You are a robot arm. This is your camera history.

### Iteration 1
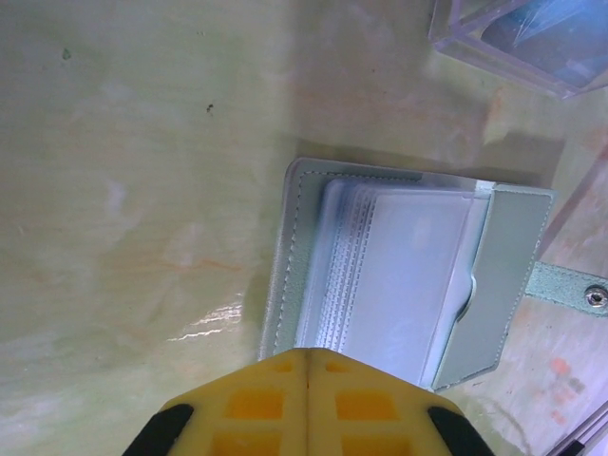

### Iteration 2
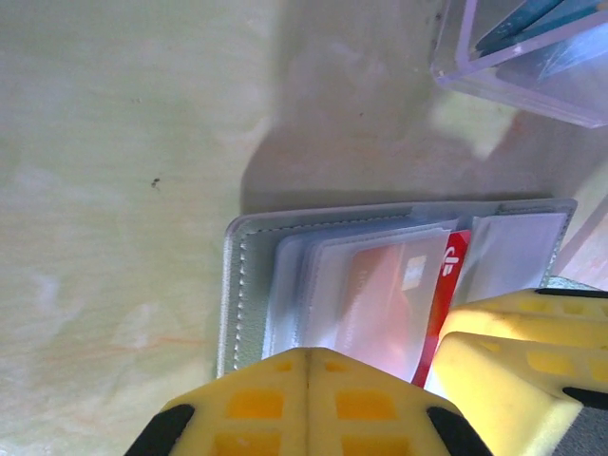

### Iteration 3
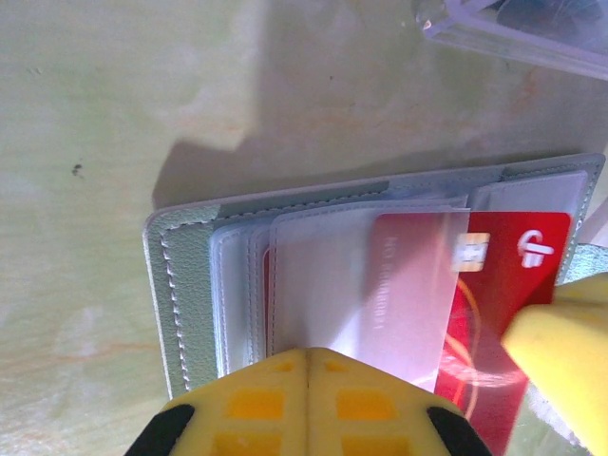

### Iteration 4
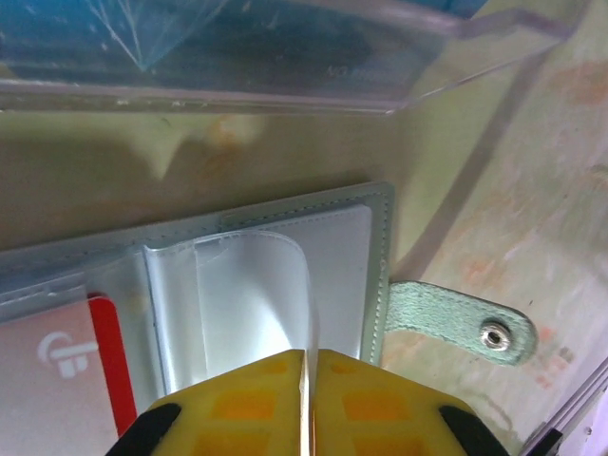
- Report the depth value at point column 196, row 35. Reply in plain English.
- Along the camera's viewing axis, point column 196, row 35 is 58 millimetres out.
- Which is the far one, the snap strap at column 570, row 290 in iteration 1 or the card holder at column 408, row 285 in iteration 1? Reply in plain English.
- Between the snap strap at column 570, row 290 in iteration 1 and the card holder at column 408, row 285 in iteration 1, the object deeper in the scene is the snap strap.
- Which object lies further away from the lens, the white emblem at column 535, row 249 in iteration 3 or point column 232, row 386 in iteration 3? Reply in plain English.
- Between the white emblem at column 535, row 249 in iteration 3 and point column 232, row 386 in iteration 3, the one lying at greater depth is the white emblem at column 535, row 249 in iteration 3.
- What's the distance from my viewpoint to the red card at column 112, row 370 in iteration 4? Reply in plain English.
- Along the camera's viewing axis, the red card at column 112, row 370 in iteration 4 is 77 millimetres out.
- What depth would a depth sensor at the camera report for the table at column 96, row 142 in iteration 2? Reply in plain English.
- The z-distance from the camera to the table at column 96, row 142 in iteration 2 is 66 millimetres.
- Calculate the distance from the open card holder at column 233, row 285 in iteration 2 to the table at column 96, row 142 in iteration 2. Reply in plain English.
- The 3D distance between the open card holder at column 233, row 285 in iteration 2 and the table at column 96, row 142 in iteration 2 comes to 41 millimetres.
